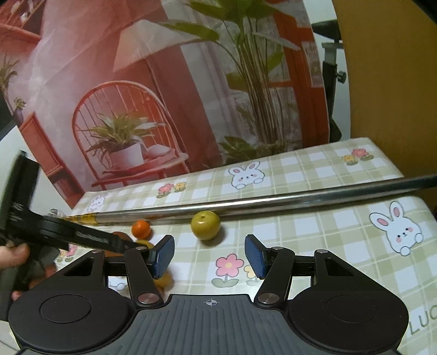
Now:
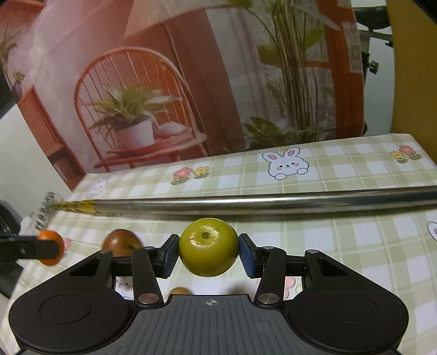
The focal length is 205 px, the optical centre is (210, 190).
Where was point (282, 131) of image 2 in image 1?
[253, 146]
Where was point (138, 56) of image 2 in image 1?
[126, 88]
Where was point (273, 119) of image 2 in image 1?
[245, 137]
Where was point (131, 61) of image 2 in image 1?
[120, 93]
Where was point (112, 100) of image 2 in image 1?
[106, 127]
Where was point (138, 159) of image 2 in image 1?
[131, 177]
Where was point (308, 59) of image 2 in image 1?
[271, 80]
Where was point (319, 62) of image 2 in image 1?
[282, 82]
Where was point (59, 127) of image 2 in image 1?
[59, 150]
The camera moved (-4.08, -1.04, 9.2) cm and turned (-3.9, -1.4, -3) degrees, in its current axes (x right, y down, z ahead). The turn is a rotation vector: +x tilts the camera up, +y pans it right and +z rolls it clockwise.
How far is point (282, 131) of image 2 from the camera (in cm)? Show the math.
Match in image 1: (253, 146)
Lens distortion: too large to triangulate
Estimated depth ≈ 55.0 cm
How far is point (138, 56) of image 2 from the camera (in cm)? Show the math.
Match in image 1: (126, 88)
Lens distortion: too large to triangulate
Estimated depth ≈ 44.1 cm
